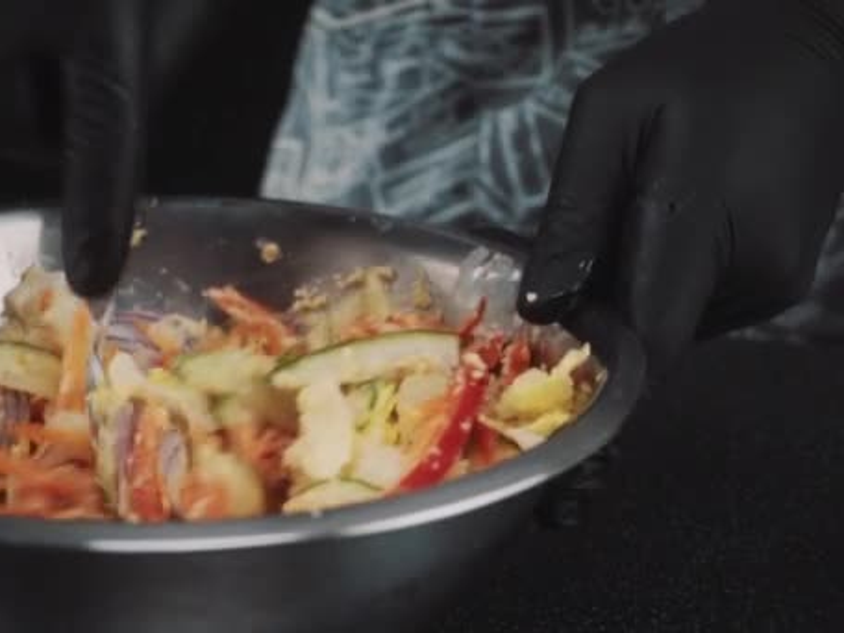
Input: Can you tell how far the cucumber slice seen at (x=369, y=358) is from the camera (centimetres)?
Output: 63 cm
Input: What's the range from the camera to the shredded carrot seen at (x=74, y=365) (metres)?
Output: 0.63 m
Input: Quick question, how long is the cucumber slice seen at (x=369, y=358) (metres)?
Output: 0.05 m
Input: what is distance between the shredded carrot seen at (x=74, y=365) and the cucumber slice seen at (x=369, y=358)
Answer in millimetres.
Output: 81 mm
